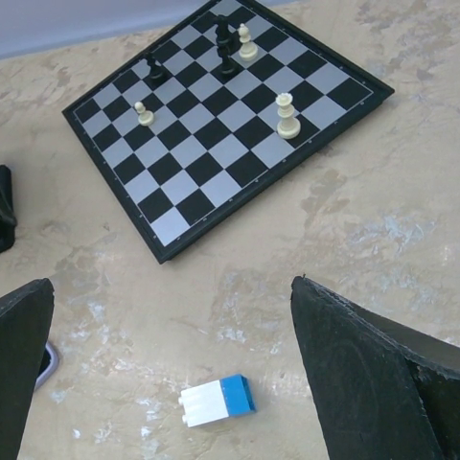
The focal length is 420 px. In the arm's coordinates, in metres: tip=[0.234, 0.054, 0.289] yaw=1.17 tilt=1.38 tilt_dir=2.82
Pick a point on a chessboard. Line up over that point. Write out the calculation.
Chessboard: pixel (219, 115)
Where the gripper would land: (281, 416)
Error right in the picture: about -0.022 m
Error up in the picture: about 0.338 m
Picture right, in the arm's axes = (cos(yaw), sin(yaw)) = (cos(1.17), sin(1.17)) = (0.390, 0.921)
Picture up, in the arm's axes = (-sin(yaw), cos(yaw)) = (-0.921, 0.390)
Move = error right * picture right + error up * picture up = -0.022 * (0.390, 0.921) + 0.338 * (-0.921, 0.390) = (-0.320, 0.112) m
Goal = tip + move = (0.234, 0.054) + (-0.320, 0.112) = (-0.086, 0.166) m
Length of the move = sqrt((-0.320)^2 + 0.112^2) = 0.339 m
Lined up to begin with (within 0.02 m)? 0.339 >= 0.02, so no
